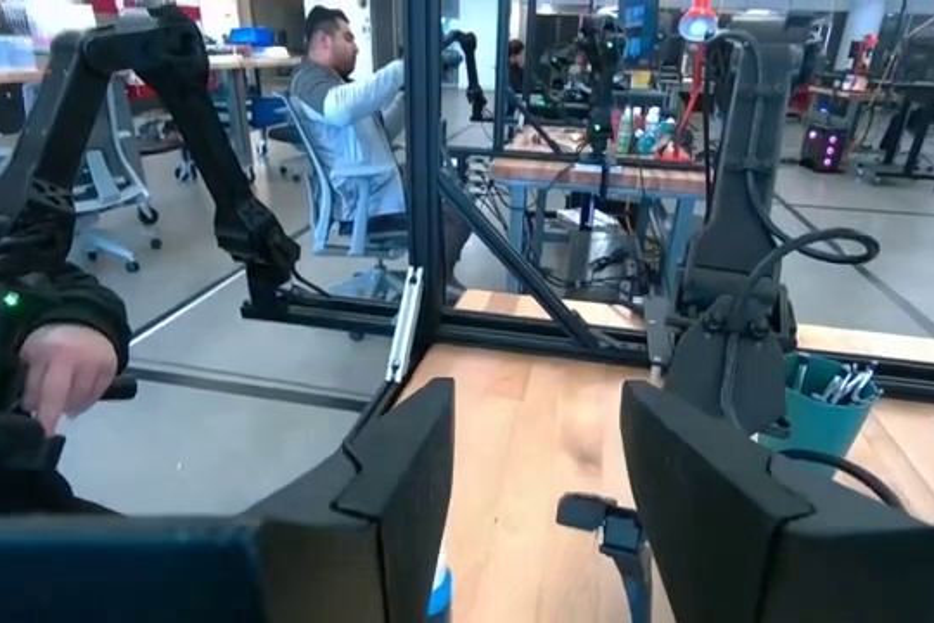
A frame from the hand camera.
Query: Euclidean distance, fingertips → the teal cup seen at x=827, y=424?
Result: 446 millimeters
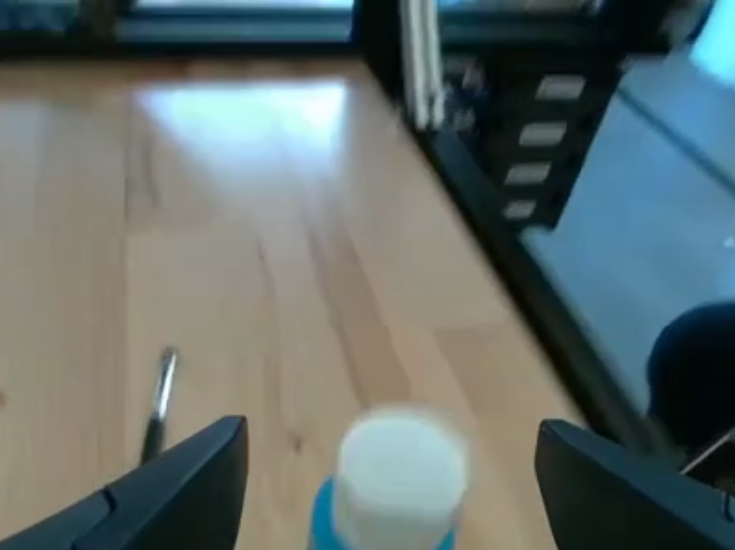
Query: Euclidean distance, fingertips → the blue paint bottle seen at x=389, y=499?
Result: 13 millimeters
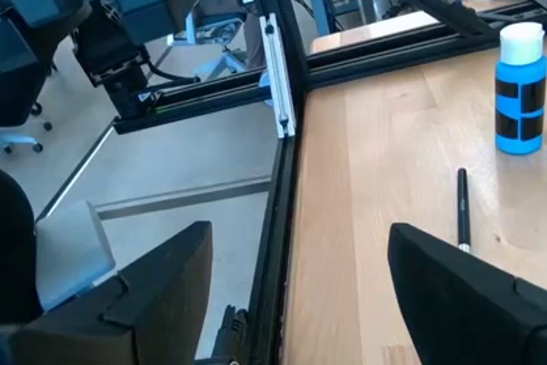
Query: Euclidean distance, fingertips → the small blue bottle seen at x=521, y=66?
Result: 277 millimeters
